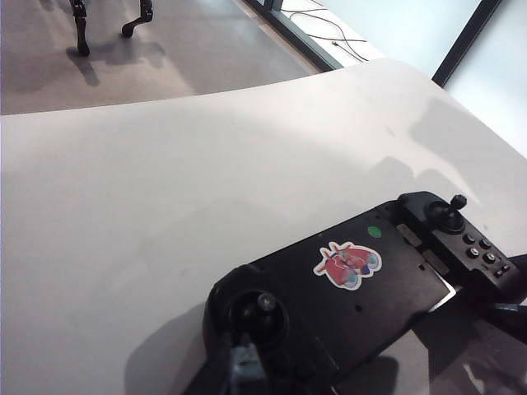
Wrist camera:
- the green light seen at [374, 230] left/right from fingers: right 8.2 cm
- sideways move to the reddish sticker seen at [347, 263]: right 5.8 cm
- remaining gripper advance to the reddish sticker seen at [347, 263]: 12.7 cm
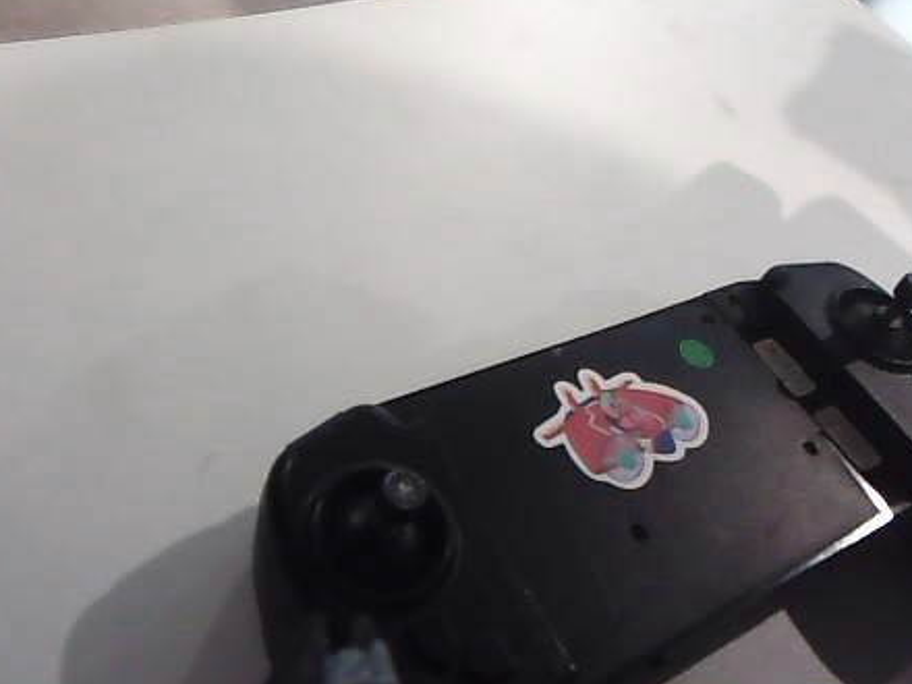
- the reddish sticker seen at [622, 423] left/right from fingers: right 6.0 cm
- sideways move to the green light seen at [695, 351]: right 8.5 cm
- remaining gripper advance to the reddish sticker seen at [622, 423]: 13.3 cm
